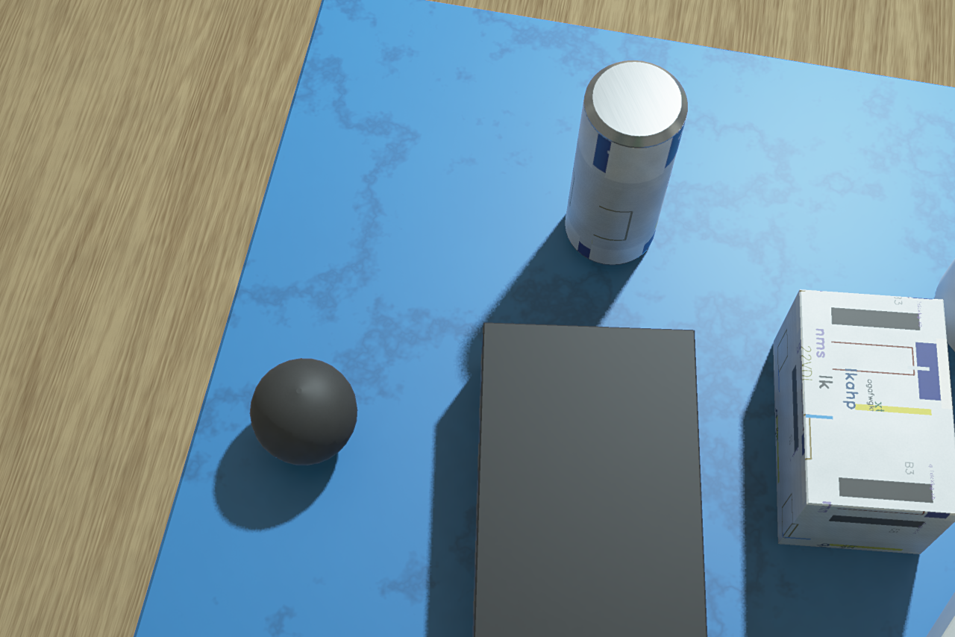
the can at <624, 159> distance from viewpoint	719 millimeters
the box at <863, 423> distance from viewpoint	712 millimeters
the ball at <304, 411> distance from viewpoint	722 millimeters
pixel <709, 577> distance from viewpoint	745 millimeters
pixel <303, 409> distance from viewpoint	722 millimeters
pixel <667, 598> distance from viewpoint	685 millimeters
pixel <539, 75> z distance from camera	882 millimeters
